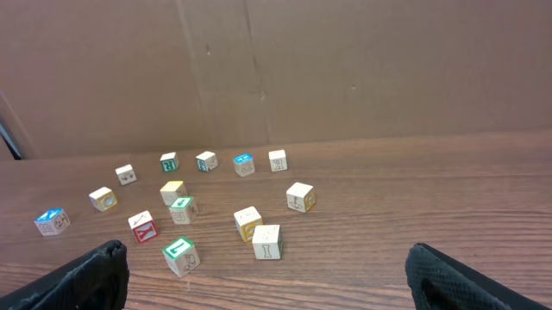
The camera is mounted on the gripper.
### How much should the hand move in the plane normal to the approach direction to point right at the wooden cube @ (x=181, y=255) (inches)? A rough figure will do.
To center the wooden cube @ (x=181, y=255) on the tool axis, the gripper moves 4 inches to the left and 7 inches down.

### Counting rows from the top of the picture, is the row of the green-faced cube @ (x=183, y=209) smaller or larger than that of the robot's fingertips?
The row number is smaller for the green-faced cube @ (x=183, y=209).

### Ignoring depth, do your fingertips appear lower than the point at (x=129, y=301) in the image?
No.

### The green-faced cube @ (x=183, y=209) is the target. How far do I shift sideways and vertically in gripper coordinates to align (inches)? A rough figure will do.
Move 5 inches to the left and 7 inches down.

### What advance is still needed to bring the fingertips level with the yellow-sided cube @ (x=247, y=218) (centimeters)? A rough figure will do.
Approx. 23 centimeters.

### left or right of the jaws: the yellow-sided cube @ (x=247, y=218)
Left.

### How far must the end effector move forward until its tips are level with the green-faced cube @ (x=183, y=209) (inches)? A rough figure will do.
Approx. 11 inches.

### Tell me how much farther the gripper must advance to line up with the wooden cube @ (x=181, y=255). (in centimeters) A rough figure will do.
Approx. 18 centimeters.

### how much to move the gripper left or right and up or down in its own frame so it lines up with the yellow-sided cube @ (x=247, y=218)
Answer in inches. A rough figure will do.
Left: 1 inch and down: 6 inches.

